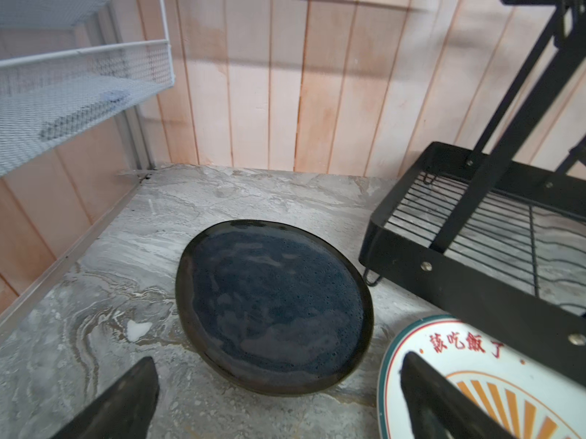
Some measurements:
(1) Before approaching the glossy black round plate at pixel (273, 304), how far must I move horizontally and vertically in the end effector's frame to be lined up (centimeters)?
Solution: Left by 0.3 cm, then down by 7.4 cm.
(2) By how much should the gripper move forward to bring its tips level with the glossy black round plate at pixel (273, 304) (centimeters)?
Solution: 11.2 cm.
